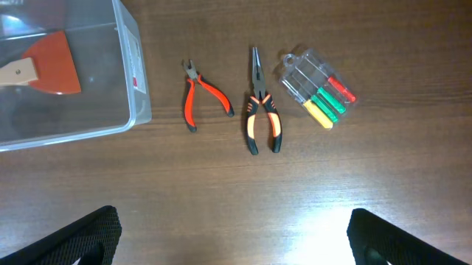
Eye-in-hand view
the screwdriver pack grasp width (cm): 7.7
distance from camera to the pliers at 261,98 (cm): 38.1
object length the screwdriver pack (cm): 13.5
